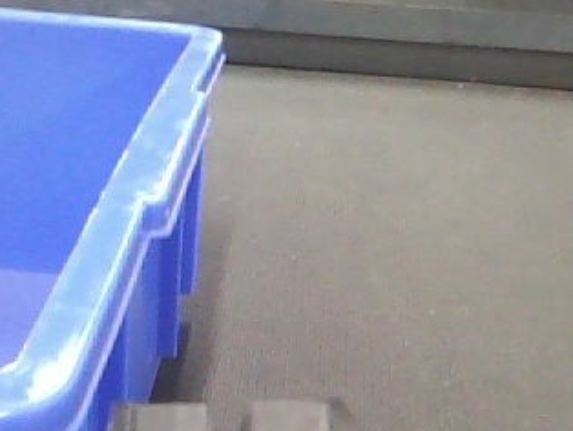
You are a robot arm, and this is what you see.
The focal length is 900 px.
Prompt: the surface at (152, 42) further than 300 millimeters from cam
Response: Yes.

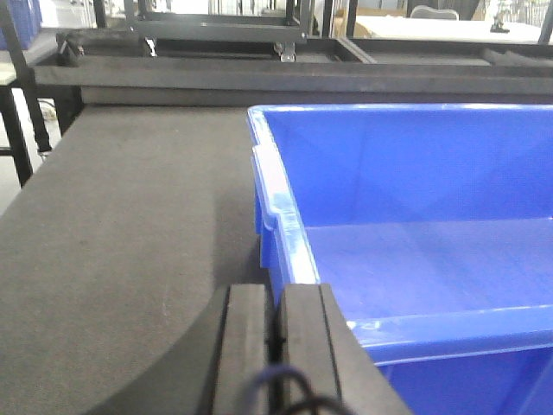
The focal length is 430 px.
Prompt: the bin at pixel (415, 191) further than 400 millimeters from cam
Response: Yes.

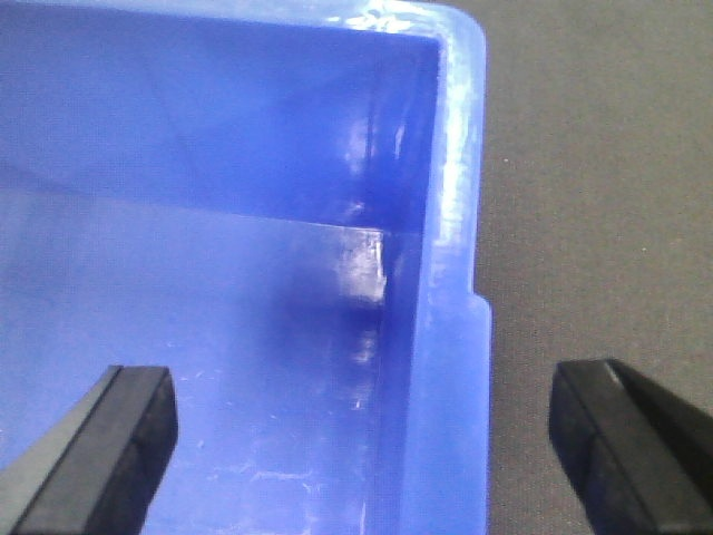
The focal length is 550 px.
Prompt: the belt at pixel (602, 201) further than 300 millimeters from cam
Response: Yes.

